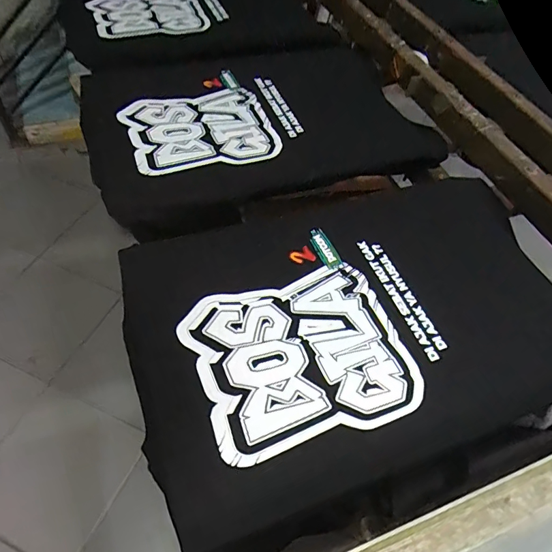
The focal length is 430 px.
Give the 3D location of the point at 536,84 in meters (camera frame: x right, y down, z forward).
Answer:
(0.579, -0.425, 0.951)

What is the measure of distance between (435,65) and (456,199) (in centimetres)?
40.6

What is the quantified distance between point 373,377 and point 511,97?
0.701 meters

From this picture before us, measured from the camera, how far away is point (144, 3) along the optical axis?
1013 mm

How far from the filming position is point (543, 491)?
0.445 metres

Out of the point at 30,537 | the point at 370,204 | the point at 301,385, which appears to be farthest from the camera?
the point at 30,537

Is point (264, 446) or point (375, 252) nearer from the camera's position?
point (264, 446)

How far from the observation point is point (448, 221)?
2.350 ft

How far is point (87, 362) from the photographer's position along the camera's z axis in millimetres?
1496

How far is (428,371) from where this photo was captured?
1.790 feet

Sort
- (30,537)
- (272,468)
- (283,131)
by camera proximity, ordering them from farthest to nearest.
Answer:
1. (30,537)
2. (283,131)
3. (272,468)

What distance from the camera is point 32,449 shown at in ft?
4.215

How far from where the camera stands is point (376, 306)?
1.950 ft

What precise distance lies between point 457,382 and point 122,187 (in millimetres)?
586

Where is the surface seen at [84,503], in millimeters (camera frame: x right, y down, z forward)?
(-560, 666, 1253)

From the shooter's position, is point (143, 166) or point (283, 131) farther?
point (283, 131)

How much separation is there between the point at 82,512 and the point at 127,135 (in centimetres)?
110.0

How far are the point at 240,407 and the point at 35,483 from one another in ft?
3.563

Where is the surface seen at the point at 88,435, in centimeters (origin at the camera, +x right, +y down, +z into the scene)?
(-59.4, 50.7, 135.9)

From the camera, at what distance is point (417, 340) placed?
57.0 centimetres

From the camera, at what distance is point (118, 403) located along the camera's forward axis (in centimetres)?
143.8

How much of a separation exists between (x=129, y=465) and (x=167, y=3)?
4.275 feet

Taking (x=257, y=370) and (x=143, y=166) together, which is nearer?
(x=257, y=370)
